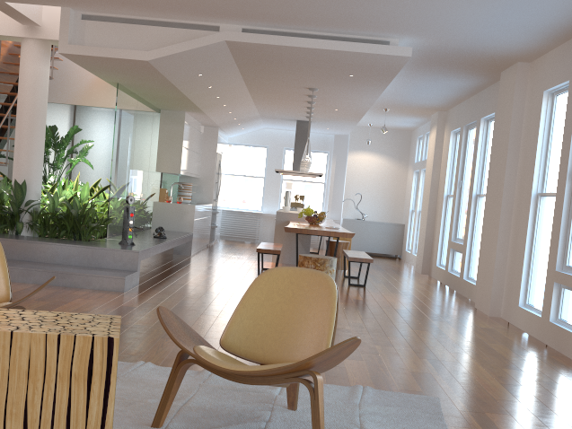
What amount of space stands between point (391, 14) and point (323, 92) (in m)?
4.02

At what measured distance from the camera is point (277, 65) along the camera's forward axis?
9.02 meters

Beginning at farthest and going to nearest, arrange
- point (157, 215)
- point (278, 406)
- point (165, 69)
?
point (157, 215) → point (165, 69) → point (278, 406)

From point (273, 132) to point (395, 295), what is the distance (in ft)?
28.3

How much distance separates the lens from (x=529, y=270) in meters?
7.91

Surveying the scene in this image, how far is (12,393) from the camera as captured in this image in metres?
2.78

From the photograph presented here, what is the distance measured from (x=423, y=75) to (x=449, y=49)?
67.9 inches

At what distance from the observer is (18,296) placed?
271 inches

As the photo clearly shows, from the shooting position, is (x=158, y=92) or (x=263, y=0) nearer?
(x=263, y=0)

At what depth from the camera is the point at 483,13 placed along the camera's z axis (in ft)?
21.6

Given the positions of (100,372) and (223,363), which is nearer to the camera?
(100,372)

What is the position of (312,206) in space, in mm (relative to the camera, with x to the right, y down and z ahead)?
(580, -165, 17834)

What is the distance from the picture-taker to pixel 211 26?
796 centimetres

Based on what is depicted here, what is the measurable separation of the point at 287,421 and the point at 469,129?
8.49 metres

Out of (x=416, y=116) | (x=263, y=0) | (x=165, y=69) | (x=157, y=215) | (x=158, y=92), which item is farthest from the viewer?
(x=416, y=116)

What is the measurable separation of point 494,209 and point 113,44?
14.4 ft

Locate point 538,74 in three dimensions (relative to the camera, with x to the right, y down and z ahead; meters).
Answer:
(2.54, -1.40, 8.13)

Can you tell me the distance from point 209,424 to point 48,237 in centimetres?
633

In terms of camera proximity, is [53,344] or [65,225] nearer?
[53,344]

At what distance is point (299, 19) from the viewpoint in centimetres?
741

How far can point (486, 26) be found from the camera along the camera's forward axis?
277 inches

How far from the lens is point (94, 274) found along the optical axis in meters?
7.77

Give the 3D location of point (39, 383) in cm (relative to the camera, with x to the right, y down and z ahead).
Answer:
(-88, 60, 280)
